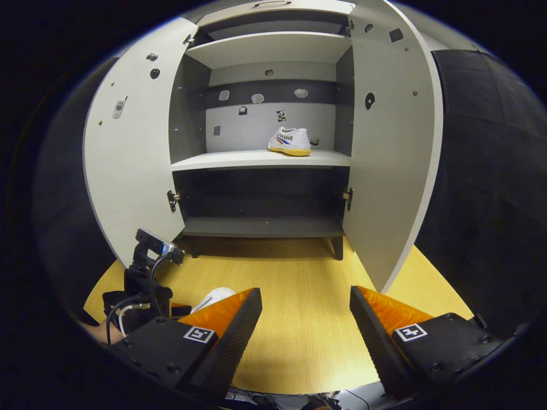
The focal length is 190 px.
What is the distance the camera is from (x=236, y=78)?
0.534m

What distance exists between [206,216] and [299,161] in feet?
1.186

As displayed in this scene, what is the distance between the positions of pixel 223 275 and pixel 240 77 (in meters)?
0.781

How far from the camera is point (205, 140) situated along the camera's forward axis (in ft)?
2.127

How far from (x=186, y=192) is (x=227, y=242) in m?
0.247

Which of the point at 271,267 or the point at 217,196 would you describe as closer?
the point at 271,267

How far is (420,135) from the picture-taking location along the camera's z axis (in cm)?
14.1

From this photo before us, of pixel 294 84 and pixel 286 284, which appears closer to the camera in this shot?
pixel 286 284

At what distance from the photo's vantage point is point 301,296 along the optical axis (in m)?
0.389

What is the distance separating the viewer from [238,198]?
0.707 m

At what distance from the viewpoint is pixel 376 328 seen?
65 millimetres

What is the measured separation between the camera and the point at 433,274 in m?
0.372

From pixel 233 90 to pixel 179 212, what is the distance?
0.528m

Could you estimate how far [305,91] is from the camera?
0.536 m

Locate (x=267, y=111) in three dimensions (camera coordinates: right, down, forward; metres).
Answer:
(-0.036, -0.388, 0.589)

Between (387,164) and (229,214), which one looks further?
(229,214)

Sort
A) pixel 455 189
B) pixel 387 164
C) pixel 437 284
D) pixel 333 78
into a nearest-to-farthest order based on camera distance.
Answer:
pixel 387 164 < pixel 437 284 < pixel 333 78 < pixel 455 189

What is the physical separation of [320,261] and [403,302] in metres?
0.284

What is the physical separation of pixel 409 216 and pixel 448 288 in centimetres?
45.8

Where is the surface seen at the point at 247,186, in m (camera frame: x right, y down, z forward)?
(-0.104, -0.083, 0.717)

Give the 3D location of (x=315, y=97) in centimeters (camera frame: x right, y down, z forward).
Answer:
(13.2, -44.8, 54.2)

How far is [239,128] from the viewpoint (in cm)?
62.7

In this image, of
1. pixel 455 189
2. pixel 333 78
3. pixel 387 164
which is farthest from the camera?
pixel 455 189
